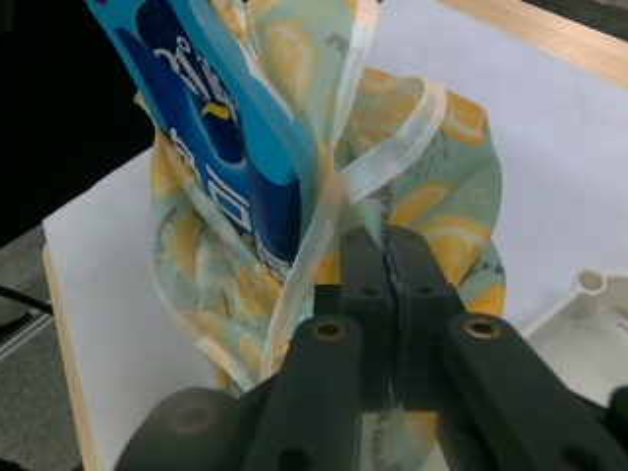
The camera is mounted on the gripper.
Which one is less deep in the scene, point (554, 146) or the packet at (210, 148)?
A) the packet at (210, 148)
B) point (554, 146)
A
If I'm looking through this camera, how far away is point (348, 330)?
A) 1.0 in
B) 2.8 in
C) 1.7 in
B
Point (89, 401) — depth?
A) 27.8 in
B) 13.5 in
B
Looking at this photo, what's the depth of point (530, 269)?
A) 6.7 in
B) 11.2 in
B
